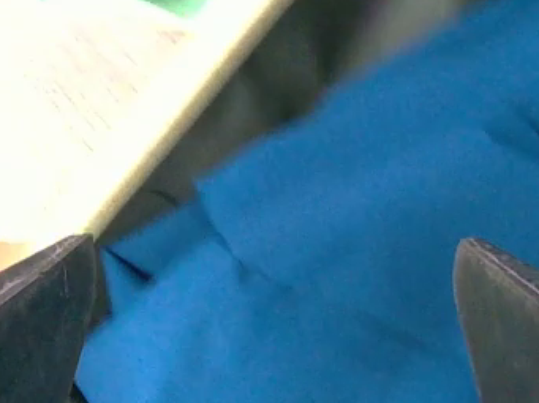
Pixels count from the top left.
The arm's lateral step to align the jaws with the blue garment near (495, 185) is 7.2 centimeters right.
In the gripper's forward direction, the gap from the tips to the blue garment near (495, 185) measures 4.5 centimeters.
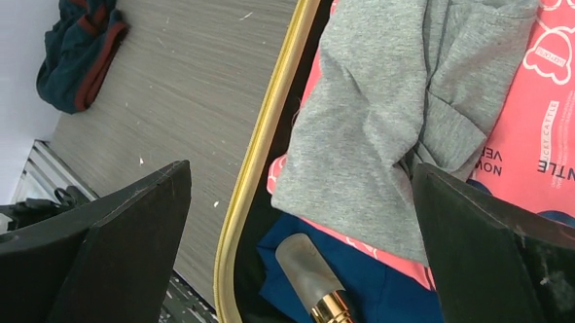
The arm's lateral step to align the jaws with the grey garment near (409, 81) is 7.4 centimeters right.
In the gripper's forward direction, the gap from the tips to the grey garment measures 11.3 centimeters.
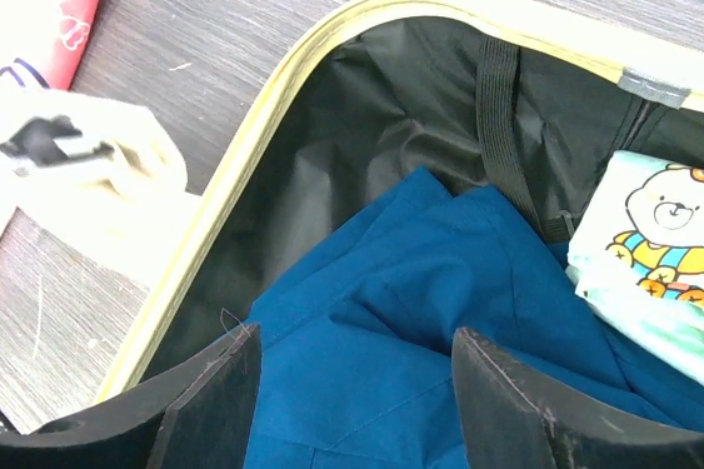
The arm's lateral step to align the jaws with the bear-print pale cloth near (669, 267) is 15.5 centimeters right.
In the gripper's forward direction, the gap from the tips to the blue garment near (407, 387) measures 4.2 centimeters.
